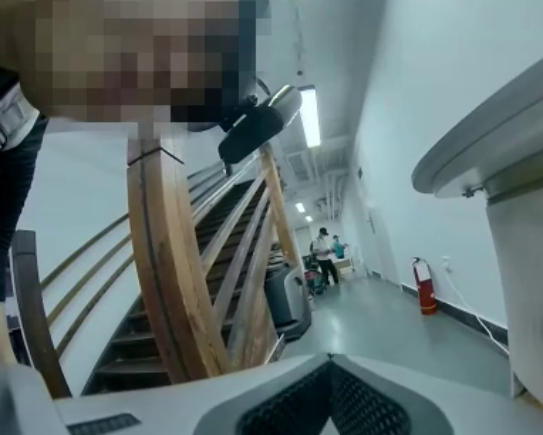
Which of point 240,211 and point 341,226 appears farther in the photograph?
point 341,226

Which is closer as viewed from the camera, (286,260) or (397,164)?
(397,164)

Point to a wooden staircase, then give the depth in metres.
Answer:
[168,263], 0.631 metres

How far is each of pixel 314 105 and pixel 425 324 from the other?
2434 mm

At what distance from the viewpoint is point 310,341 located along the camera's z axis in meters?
1.647

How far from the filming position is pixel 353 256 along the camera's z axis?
4584mm

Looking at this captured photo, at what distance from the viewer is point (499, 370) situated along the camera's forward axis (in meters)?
0.436

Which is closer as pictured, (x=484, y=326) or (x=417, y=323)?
(x=484, y=326)

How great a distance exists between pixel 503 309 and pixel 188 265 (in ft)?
4.543

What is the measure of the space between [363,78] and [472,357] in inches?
102.57

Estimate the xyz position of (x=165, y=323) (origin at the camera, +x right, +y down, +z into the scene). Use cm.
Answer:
(-33.6, 30.1, 60.9)

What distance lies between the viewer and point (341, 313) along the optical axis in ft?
7.210

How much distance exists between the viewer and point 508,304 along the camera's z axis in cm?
14.4

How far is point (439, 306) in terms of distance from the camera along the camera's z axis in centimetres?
128.7

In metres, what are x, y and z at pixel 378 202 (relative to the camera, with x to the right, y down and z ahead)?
(1.381, -0.232, 2.587)

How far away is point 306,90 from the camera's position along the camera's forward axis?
204.3 centimetres

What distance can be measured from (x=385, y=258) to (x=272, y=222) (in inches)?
70.66

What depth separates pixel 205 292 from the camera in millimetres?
731
